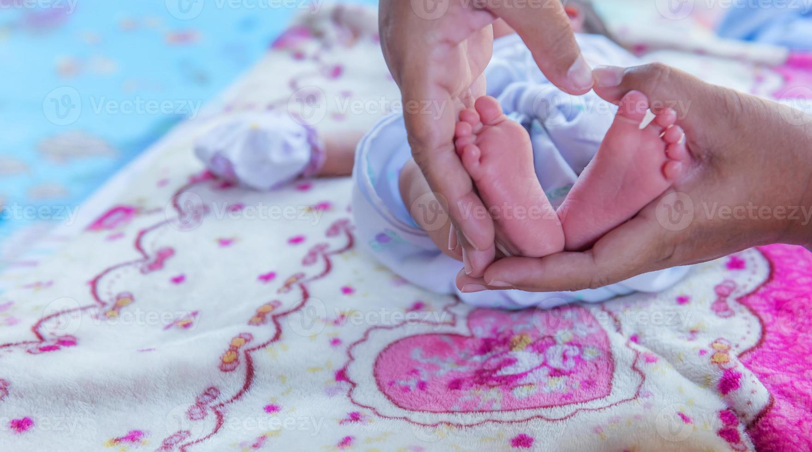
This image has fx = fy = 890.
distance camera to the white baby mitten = 55 cm
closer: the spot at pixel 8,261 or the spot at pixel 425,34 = the spot at pixel 425,34
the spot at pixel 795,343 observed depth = 39 cm
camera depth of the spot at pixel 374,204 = 46 cm
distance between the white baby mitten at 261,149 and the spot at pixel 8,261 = 16 cm
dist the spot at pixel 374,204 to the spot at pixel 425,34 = 15 cm
